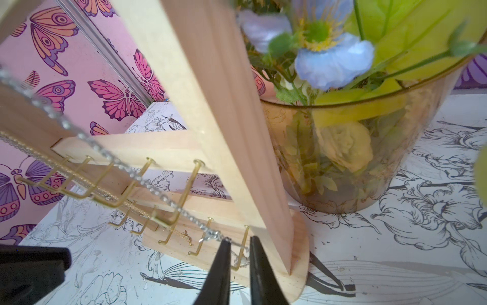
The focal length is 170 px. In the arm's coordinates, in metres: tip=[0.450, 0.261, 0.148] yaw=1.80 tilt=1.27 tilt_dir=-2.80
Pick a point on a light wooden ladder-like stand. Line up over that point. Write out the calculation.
Light wooden ladder-like stand: at (186, 34)
Where the gripper would land: (283, 289)
Gap right in the image ≈ 0.020 m (as if seen from straight overhead; perspective puts the point's pixel left of the landing spot)
Gap up in the image ≈ 0.013 m
Image right, in the arm's axes = (cos(yaw), sin(yaw)) = (cos(1.80), sin(1.80)) = (-0.227, 0.974)
Image up, in the arm's axes = (-sin(yaw), cos(yaw)) = (-0.974, -0.227)
Move = gap right * image right + gap up * image up = 0.020 * (-0.227, 0.974) + 0.013 * (-0.974, -0.227) = (-0.017, 0.017) m
Target = tip + move = (0.450, 0.261) + (-0.017, 0.017) = (0.433, 0.278) m
Length of the move = sqrt((-0.017)^2 + 0.017^2) = 0.024 m
Already lined up (within 0.02 m)? 0.024 >= 0.02, so no
